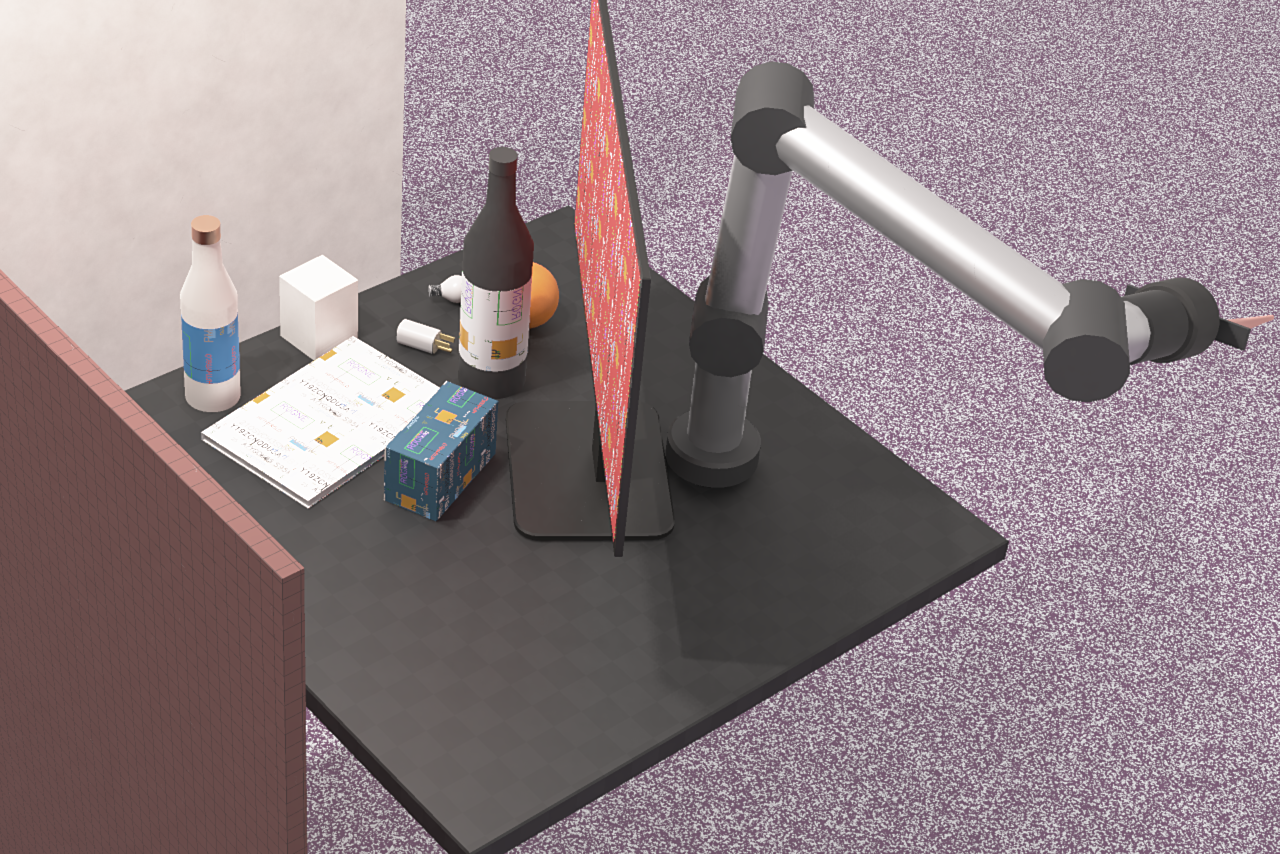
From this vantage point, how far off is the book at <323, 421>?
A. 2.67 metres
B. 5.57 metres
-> A
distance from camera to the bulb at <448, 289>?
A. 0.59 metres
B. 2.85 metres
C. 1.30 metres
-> B
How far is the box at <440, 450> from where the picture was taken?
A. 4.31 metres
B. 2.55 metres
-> B
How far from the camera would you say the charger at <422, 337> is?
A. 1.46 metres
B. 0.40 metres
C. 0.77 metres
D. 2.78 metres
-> D
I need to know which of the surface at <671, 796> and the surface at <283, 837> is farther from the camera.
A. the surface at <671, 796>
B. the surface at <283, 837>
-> A
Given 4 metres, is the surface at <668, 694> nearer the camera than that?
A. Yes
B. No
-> A
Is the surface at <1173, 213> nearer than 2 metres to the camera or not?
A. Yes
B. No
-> B
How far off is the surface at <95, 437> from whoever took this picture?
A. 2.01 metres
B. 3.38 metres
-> A
